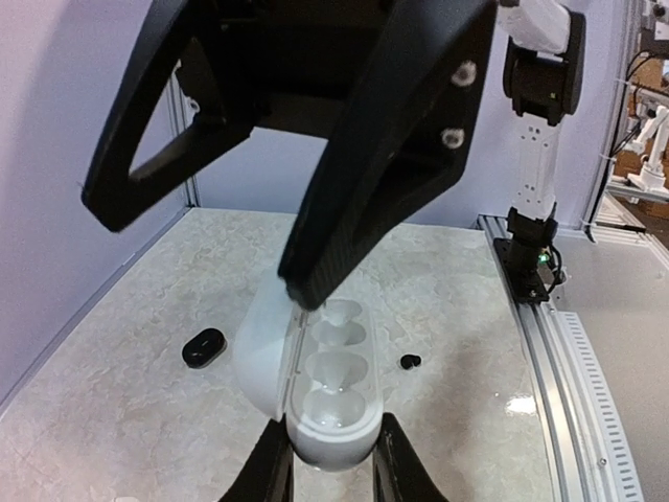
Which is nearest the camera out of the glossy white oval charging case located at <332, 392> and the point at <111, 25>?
The glossy white oval charging case located at <332, 392>, I think.
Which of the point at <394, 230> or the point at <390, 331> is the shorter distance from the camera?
The point at <390, 331>, by the look of it.
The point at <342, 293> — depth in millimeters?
Maybe 568 mm.
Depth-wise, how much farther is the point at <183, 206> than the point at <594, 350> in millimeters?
The point at <183, 206> is farther by 440 mm.
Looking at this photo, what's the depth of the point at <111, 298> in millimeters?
Looks like 545 mm.
